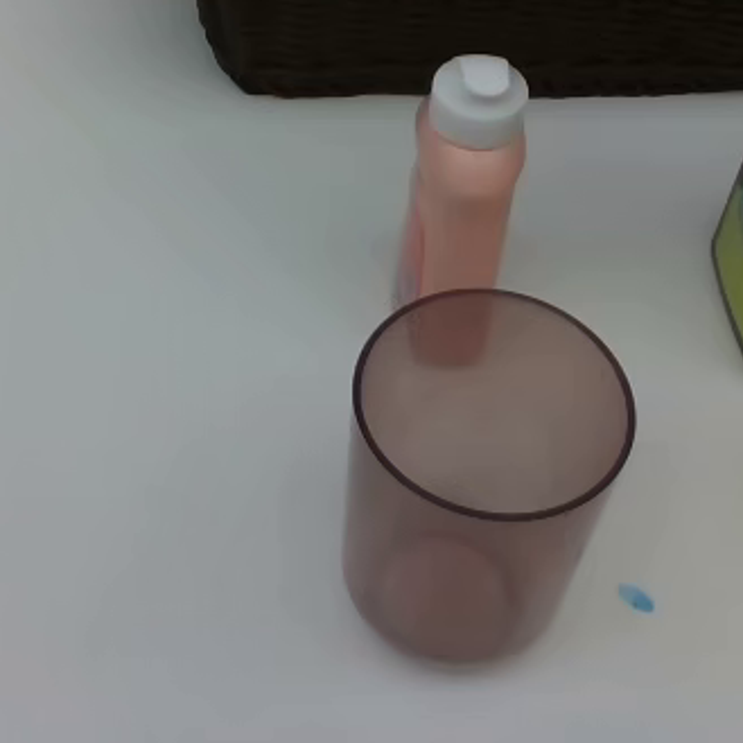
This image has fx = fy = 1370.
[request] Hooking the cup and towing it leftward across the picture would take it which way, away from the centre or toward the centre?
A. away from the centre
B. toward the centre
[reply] B
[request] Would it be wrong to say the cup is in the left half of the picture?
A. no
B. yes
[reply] B
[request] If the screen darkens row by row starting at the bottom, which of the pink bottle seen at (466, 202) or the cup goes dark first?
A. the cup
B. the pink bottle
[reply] A
